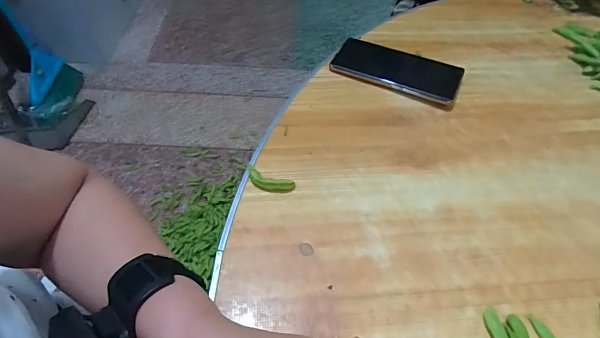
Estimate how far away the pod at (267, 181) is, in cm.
36.0
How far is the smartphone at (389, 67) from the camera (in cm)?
45.8
